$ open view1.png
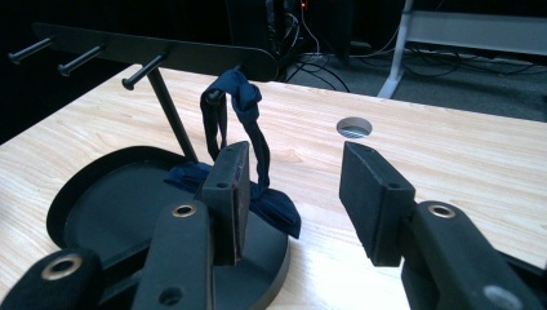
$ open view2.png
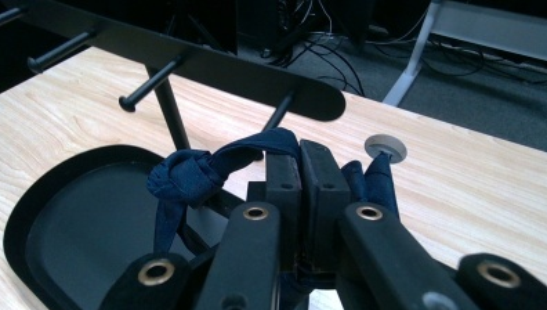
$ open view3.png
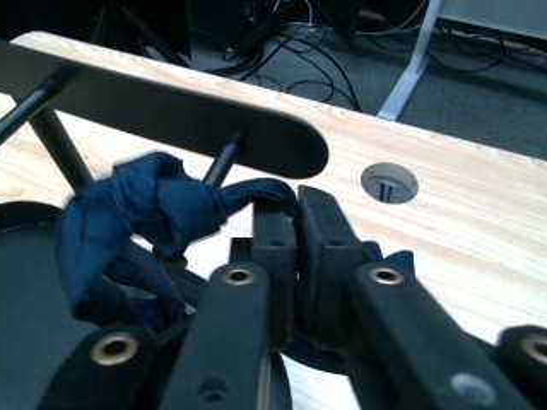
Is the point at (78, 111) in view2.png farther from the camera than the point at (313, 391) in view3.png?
yes
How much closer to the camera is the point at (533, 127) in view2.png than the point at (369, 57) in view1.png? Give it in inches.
22.1
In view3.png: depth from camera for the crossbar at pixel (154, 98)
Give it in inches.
4.2
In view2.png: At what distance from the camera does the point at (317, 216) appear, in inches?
3.1
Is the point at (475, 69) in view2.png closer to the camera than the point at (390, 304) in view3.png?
no
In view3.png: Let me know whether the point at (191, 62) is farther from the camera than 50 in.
yes
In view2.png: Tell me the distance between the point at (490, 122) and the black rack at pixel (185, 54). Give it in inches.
61.4
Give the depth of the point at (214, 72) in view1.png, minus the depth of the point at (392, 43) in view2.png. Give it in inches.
-61.9
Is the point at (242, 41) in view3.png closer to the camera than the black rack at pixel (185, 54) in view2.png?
no
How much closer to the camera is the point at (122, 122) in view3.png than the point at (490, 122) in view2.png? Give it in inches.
48.0
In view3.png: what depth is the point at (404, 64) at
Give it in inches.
63.4
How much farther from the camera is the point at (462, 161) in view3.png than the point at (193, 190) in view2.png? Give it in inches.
9.1
